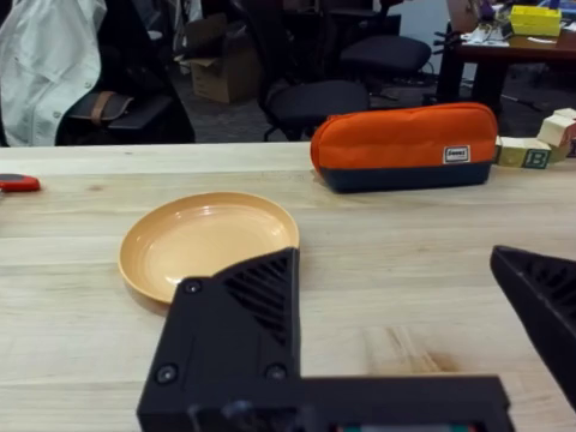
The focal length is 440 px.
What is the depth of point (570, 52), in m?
1.474
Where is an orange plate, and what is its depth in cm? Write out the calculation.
Position in the image: (213, 229)
Edge pixels: (121, 274), (277, 205)
Apparent size = √((277 - 121)² + (274 - 205)²) = 171 px
Physical size ≈ 17.6 cm
Depth = focal length · physical size / apparent size = 440 · 17.6 / 171 = 45.3 cm
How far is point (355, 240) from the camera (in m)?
0.472
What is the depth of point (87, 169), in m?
0.607
